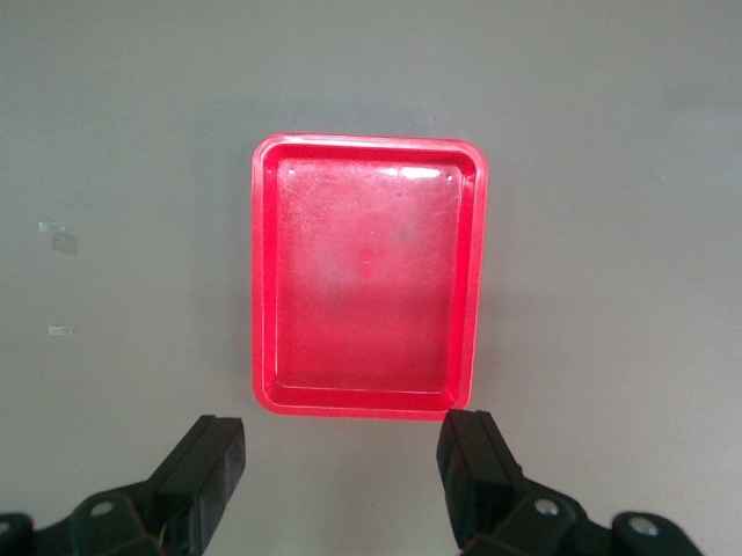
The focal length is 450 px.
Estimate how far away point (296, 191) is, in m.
0.53
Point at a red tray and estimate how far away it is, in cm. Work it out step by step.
Position in the image: (369, 222)
Edge pixels: (361, 416), (371, 137)
Apparent span = sqrt((371 - 361)^2 + (416 - 137)^2) = 279 px
True span: about 33.0 cm
Depth = focal length * true span / apparent span = 450 * 33.0 / 279 = 53.2 cm
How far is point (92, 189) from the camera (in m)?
0.54
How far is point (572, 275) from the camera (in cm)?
54.6
